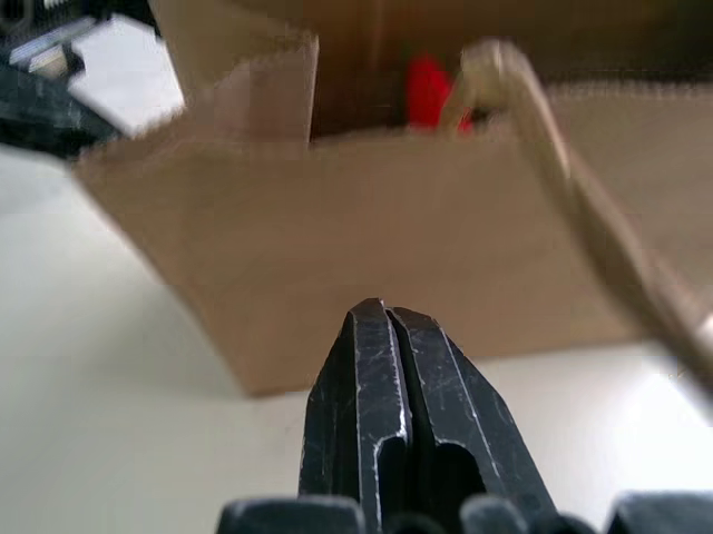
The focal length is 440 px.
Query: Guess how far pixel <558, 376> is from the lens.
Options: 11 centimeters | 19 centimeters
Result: 19 centimeters
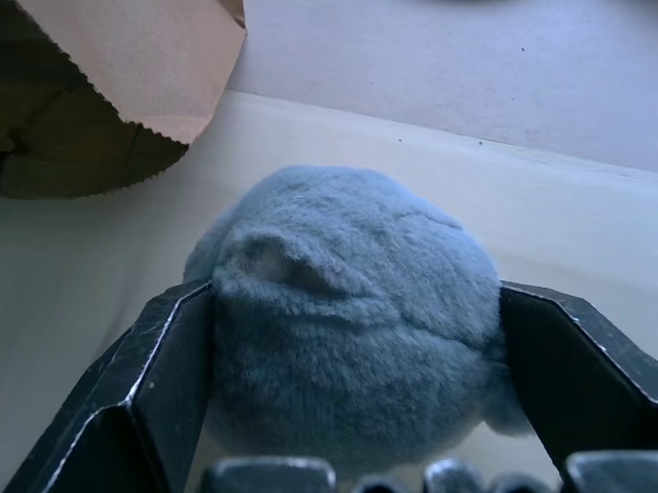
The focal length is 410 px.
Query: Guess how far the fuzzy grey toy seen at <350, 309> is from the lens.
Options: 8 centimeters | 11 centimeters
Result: 8 centimeters
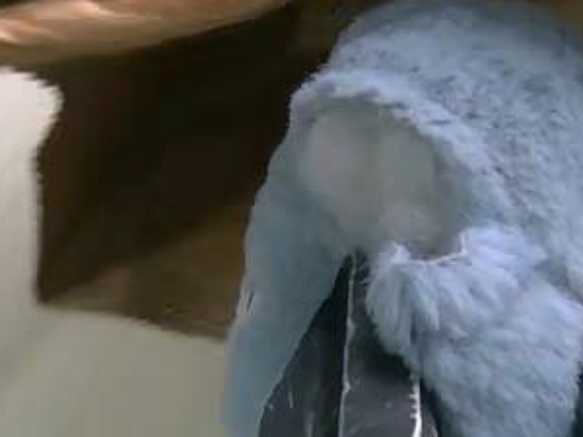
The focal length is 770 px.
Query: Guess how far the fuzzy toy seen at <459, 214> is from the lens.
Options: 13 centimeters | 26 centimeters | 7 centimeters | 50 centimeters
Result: 7 centimeters
